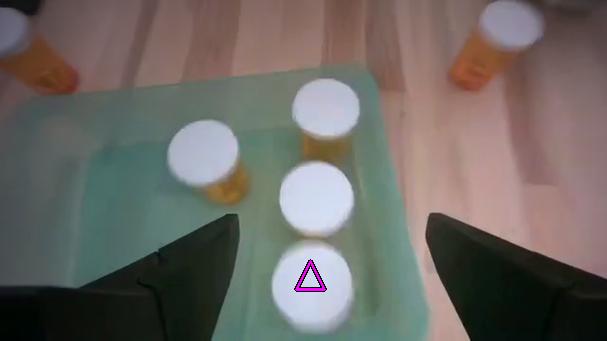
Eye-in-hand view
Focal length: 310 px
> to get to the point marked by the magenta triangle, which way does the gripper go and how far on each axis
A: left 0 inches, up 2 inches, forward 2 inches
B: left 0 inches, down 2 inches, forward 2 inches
B
